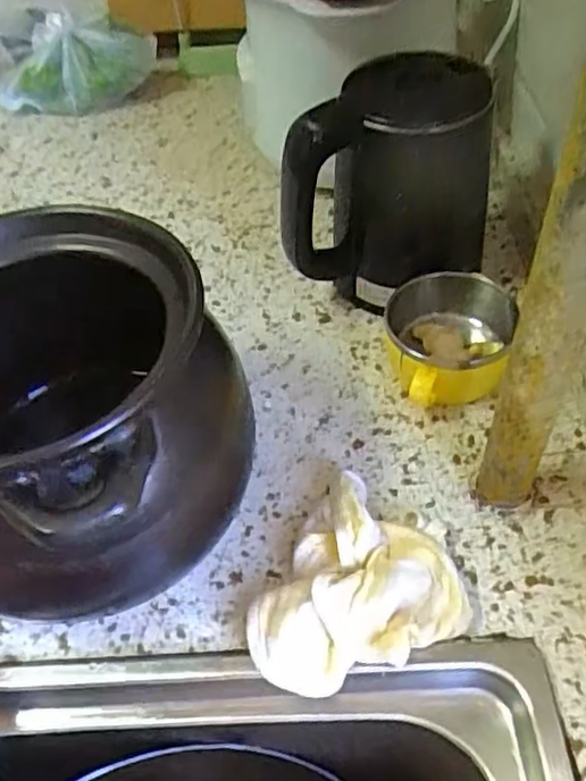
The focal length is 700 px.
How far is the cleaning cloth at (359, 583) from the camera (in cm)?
41.2
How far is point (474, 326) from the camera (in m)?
0.495
